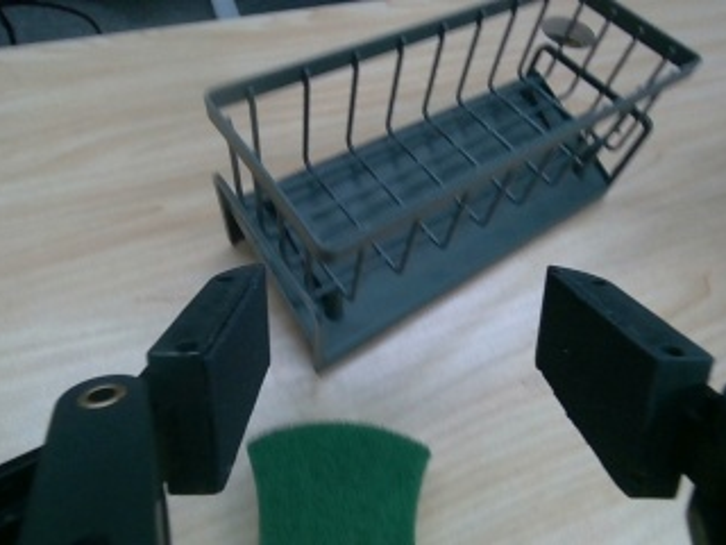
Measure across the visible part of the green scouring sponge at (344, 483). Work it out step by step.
Physical span ≈ 6.5 cm
Opposite edges: (257, 483), (420, 483)
Span in pixels = 420 − 257 = 163 px
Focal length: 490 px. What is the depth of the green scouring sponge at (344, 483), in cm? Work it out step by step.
Distance from the camera = focal length × physical span ÷ span in pixels = 490 × 6.5 ÷ 163 = 19.5 cm
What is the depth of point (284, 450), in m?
0.199
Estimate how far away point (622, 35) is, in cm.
44.6
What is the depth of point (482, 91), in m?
0.380
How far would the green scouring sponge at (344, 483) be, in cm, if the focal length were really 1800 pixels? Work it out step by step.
Distance from the camera = focal length × physical span ÷ span in pixels = 1800 × 6.5 ÷ 163 = 71.8 cm
